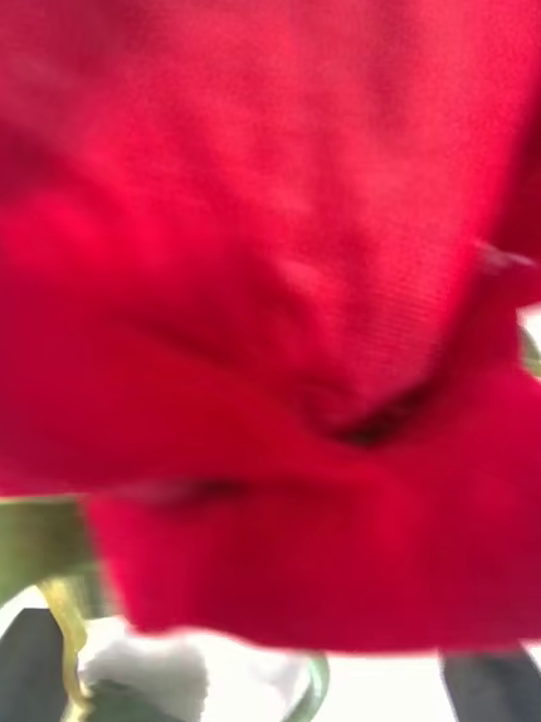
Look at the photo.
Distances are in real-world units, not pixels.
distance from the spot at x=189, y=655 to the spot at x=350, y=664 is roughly 1.4 inches
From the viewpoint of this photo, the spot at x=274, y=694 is 4.3 inches away.
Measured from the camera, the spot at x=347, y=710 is 4.3 inches away.
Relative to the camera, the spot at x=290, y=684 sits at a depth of 4.3 inches.
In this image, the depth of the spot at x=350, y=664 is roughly 4.2 inches.
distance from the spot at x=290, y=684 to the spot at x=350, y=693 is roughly 0.5 inches
